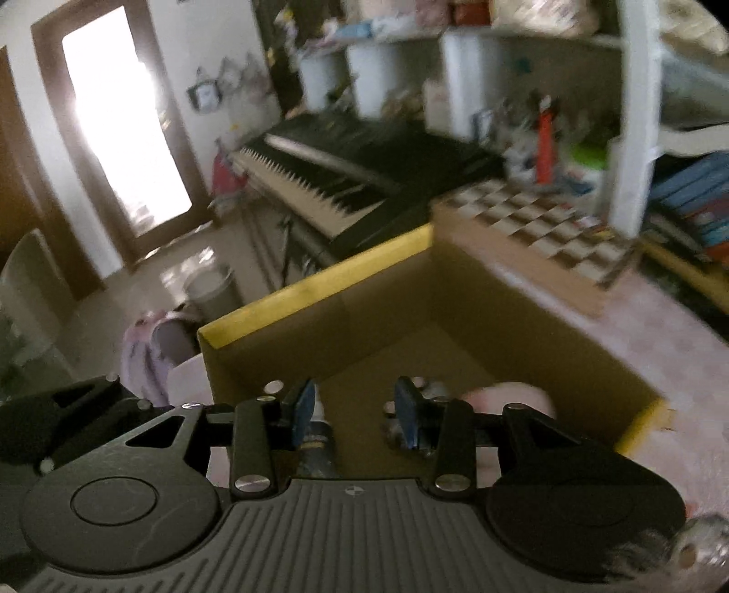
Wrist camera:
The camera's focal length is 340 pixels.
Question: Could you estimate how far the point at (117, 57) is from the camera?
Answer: 140.5 cm

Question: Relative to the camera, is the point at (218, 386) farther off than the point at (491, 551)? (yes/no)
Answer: Yes

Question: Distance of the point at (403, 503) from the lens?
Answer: 5.1 cm

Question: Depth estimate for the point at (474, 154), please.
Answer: 54.8 cm

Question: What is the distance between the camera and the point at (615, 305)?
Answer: 32.0 cm

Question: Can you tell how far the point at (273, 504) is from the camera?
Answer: 5.1 cm

